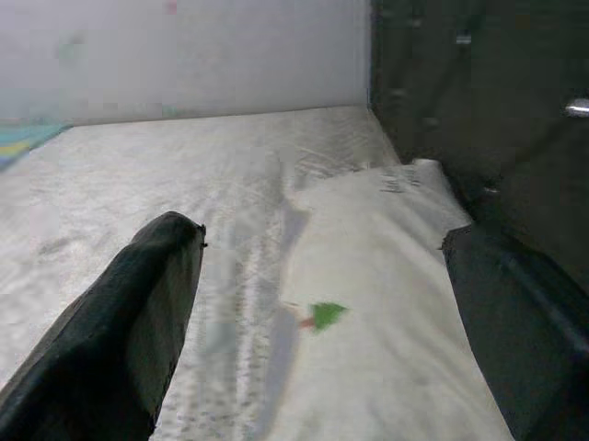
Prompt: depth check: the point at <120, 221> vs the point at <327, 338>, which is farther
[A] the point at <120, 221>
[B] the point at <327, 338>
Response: A

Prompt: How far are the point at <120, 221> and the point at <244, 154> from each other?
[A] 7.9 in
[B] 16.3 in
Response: B

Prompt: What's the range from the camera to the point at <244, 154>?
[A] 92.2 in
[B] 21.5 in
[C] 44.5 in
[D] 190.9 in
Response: C

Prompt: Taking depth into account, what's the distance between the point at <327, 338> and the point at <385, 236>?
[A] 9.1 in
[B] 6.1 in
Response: B

